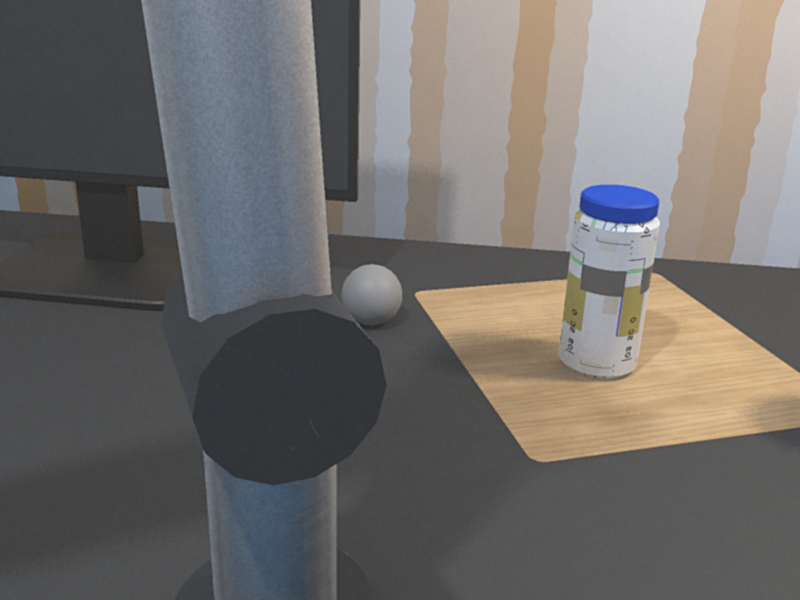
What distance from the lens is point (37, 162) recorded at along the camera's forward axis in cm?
86.4

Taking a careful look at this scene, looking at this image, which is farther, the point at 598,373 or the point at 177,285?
the point at 598,373

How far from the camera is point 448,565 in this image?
0.51m

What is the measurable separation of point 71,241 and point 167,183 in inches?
7.09

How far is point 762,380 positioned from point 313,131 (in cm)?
54.6

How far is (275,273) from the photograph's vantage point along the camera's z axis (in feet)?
1.08

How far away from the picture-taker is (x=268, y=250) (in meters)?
0.33

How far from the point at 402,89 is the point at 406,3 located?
0.11 metres

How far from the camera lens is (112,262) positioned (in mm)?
906

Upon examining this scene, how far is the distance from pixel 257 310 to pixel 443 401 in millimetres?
375

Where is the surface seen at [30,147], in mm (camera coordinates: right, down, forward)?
(-370, -153, 859)

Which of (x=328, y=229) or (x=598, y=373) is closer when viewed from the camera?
(x=598, y=373)

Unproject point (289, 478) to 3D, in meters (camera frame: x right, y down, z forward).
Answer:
(-0.046, 0.074, 0.354)

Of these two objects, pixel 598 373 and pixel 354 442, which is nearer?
pixel 354 442

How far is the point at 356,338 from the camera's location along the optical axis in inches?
13.38

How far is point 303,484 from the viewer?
37.4 centimetres

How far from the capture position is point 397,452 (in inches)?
24.24

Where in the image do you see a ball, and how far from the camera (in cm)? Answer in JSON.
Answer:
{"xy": [372, 294], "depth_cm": 77.4}
